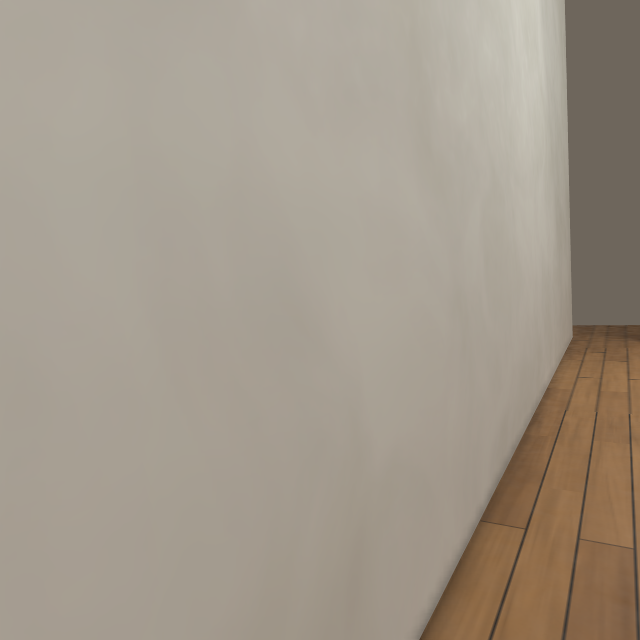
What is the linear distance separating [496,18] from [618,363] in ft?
5.47

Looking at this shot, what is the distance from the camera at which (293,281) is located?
465 millimetres

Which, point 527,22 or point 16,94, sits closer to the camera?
point 16,94

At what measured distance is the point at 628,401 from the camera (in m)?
1.75

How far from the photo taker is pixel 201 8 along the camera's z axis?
367mm

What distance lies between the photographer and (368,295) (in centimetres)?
60.2

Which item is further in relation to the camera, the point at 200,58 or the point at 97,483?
the point at 200,58

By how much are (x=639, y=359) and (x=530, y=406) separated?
1.06 meters

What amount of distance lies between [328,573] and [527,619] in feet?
1.42

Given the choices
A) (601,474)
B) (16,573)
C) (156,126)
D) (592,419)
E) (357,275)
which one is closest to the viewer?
(16,573)

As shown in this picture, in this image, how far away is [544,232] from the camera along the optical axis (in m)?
1.97

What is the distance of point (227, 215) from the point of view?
38.9 centimetres

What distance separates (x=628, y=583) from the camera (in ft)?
2.71

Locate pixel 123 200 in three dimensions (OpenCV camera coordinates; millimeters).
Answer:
(-117, -71, 308)

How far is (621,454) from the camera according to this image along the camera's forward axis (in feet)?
4.34

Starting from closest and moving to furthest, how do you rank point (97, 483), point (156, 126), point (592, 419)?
point (97, 483)
point (156, 126)
point (592, 419)

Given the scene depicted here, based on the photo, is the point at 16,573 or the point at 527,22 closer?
the point at 16,573

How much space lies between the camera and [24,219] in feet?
0.84

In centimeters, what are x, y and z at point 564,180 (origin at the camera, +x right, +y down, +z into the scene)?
(127.6, -72.8, 268.6)

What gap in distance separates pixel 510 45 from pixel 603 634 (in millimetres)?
1374

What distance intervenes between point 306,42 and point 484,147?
74.2 cm

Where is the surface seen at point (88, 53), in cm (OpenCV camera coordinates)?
(-13.0, -14.9, 28.8)

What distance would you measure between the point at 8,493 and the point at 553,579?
87.6 cm
